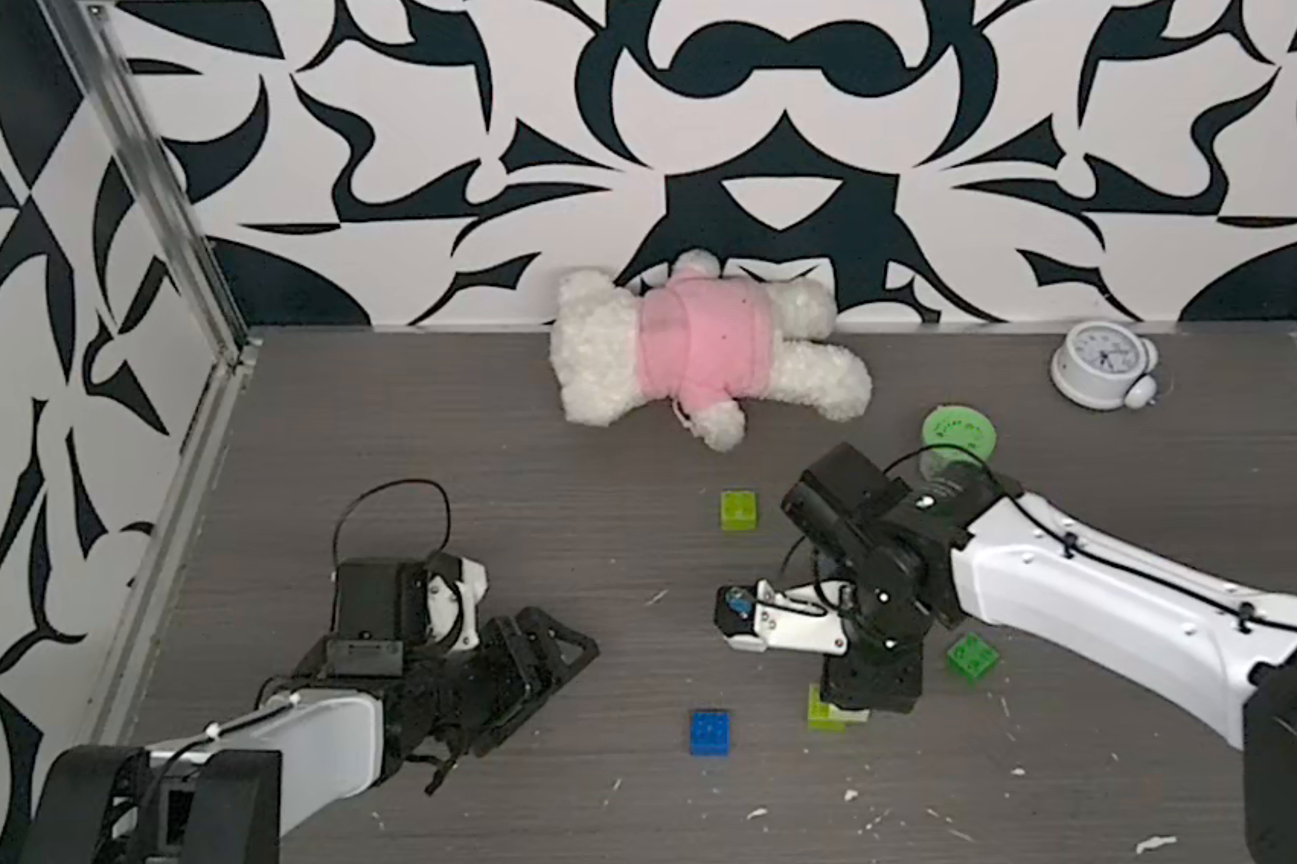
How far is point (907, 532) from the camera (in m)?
0.647
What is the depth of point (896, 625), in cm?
73.9
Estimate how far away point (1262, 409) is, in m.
1.186
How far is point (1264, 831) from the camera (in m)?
0.522
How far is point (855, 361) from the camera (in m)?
1.146
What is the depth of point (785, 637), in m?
0.811
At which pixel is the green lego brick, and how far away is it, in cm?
(970, 660), 96.8 cm
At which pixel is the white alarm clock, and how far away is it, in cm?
(1096, 363), 115.9 cm
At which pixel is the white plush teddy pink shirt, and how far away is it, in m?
(707, 345), 1.096 m
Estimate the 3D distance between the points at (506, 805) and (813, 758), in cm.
24.5
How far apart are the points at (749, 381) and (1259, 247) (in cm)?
56.0
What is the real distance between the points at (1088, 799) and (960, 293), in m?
0.563
